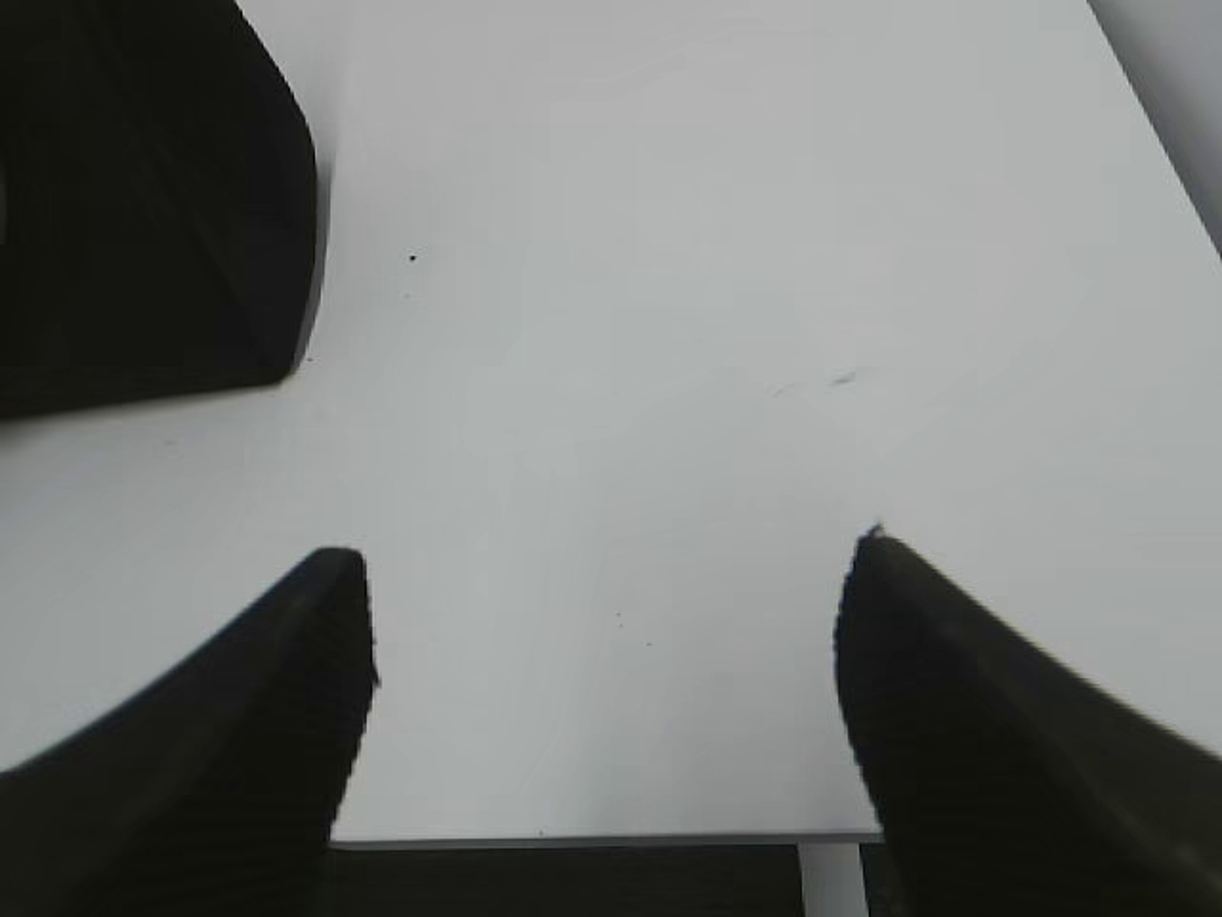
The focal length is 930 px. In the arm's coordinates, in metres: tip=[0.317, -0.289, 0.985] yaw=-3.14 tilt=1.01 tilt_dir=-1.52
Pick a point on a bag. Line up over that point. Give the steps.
Bag: pixel (134, 191)
Going straight down, the gripper lands at: (649, 872)
Offset right in the picture: about -0.180 m
Offset up in the picture: about 0.220 m
Picture right, in the arm's axes = (cos(yaw), sin(yaw)) = (cos(-3.14), sin(-3.14)) = (-1.000, -0.002)
Picture up, in the arm's axes = (-sin(yaw), cos(yaw)) = (0.002, -1.000)
Move = offset right * picture right + offset up * picture up = -0.180 * (-1.000, -0.002) + 0.220 * (0.002, -1.000) = (0.180, -0.220) m
New position = tip + move = (0.317, -0.289) + (0.180, -0.220) = (0.497, -0.509) m
Length of the move = sqrt(0.180^2 + (-0.220)^2) = 0.284 m
Lined up already (within 0.02 m)? 0.284 >= 0.02, so no
